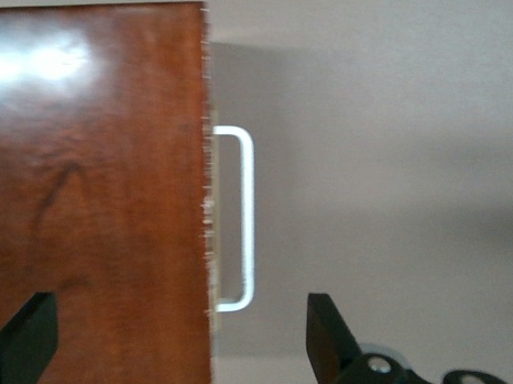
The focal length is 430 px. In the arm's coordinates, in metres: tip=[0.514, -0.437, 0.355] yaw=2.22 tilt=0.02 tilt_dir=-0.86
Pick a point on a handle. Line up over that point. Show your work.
Handle: pixel (238, 132)
Going straight down, the gripper lands at: (199, 219)
Error right in the picture ≈ 0.033 m
Error up in the picture ≈ 0.062 m
Picture right, in the arm's axes = (cos(yaw), sin(yaw)) = (cos(2.22), sin(2.22)) = (-0.605, 0.797)
Picture up, in the arm's axes = (-sin(yaw), cos(yaw)) = (-0.797, -0.605)
Move = error right · picture right + error up · picture up = 0.033 · (-0.605, 0.797) + 0.062 · (-0.797, -0.605) = (-0.069, -0.011) m
New position = tip + move = (0.514, -0.437) + (-0.069, -0.011) = (0.445, -0.448) m
Length of the move = √((-0.069)² + (-0.011)²) = 0.070 m
Lined up before moving (within 0.02 m)? 0.070 ≥ 0.02, so no
